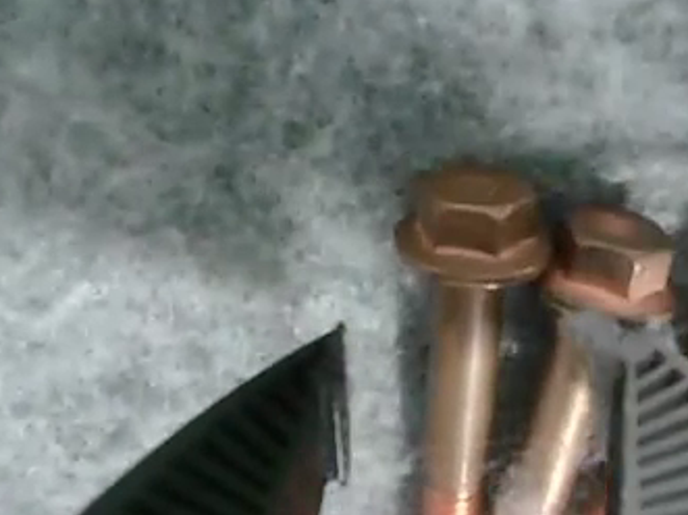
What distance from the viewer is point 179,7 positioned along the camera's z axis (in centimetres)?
11.8

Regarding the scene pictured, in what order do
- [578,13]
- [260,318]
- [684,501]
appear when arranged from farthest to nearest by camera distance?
[260,318], [578,13], [684,501]

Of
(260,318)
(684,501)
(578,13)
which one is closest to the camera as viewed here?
(684,501)

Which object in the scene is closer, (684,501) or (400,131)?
(684,501)

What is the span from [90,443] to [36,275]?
0.091 feet

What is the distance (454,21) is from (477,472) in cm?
6.5

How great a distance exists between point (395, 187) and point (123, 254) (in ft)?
0.128

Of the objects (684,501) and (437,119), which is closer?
(684,501)

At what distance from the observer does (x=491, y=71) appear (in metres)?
0.118

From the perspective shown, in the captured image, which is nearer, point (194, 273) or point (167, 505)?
point (167, 505)

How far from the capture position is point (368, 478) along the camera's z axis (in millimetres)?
145

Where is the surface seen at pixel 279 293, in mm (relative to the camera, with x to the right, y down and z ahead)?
(-9, 5, 133)

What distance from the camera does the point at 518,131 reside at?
12.1cm

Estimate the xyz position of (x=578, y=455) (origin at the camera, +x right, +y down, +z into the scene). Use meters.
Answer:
(0.034, 0.028, 0.134)

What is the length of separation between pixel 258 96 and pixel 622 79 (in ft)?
0.154

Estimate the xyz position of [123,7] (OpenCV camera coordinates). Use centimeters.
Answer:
(-2.8, -3.1, 11.9)

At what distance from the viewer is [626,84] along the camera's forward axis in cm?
11.7

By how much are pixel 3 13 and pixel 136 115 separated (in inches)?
0.80

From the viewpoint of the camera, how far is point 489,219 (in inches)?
4.54

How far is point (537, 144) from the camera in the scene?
0.121m

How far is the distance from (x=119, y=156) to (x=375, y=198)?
0.034 meters

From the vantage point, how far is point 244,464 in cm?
10.6

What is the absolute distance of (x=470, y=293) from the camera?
0.403ft
